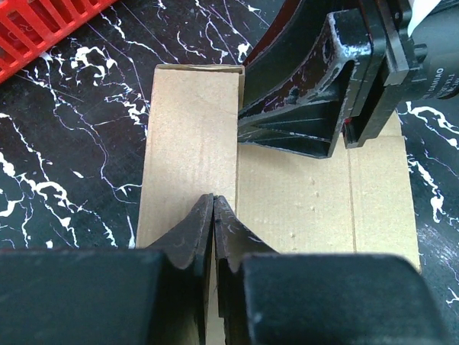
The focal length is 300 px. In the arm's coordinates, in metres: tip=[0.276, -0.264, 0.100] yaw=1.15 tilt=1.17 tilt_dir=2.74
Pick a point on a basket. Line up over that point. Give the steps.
Basket: pixel (20, 17)
Spot straight below the gripper: (215, 223)
Gap right in the image ≈ -0.154 m
Gap up in the image ≈ 0.150 m
Image right, in the arm's axes = (cos(yaw), sin(yaw)) = (cos(1.15), sin(1.15)) = (0.408, 0.913)
Image up, in the arm's axes = (-sin(yaw), cos(yaw)) = (-0.913, 0.408)
Move = gap right × image right + gap up × image up = -0.154 × (0.408, 0.913) + 0.150 × (-0.913, 0.408) = (-0.200, -0.079) m
Target = tip + move = (0.276, -0.264) + (-0.200, -0.079) = (0.076, -0.343) m
Length of the move = √((-0.200)² + (-0.079)²) = 0.215 m
Lined up before moving (within 0.02 m)? 0.215 ≥ 0.02, so no
